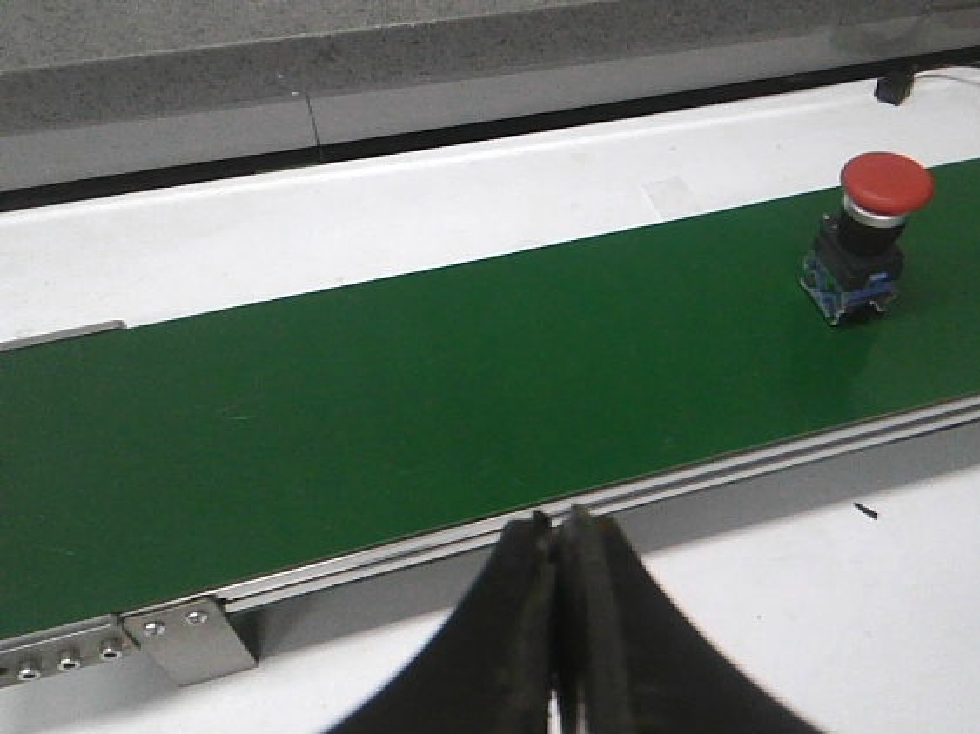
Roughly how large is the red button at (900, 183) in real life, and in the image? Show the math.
True size ≈ 3.5 cm
Edges: (843, 183), (932, 183)
Size in pixels = 932 - 843 = 89 px
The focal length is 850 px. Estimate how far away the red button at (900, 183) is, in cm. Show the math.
Distance = focal length · true size / size in pixels = 850 · 3.5 / 89 = 33.4 cm
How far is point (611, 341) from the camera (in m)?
0.40
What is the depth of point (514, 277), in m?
0.43
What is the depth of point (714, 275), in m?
0.43
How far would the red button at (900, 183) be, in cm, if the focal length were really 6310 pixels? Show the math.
Distance = focal length · true size / size in pixels = 6310 · 3.5 / 89 = 248.1 cm
